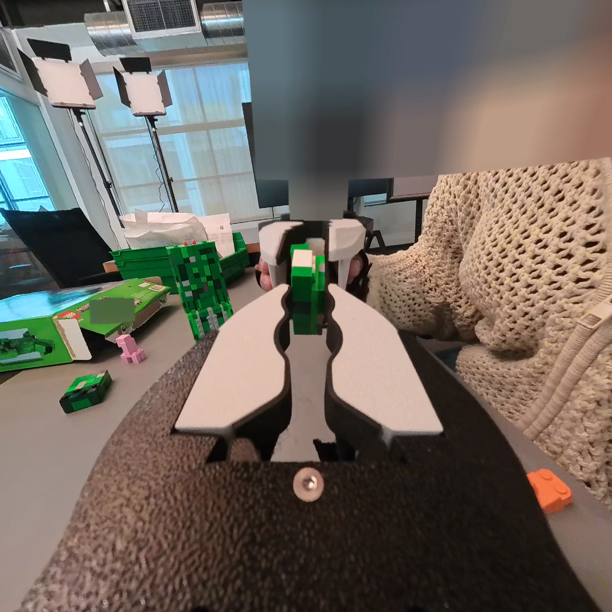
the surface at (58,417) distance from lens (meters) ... 0.272
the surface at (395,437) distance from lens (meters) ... 0.062
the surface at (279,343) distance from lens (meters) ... 0.092
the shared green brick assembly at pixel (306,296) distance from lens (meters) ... 0.125
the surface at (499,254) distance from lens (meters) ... 0.206
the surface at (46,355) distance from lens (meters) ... 0.376
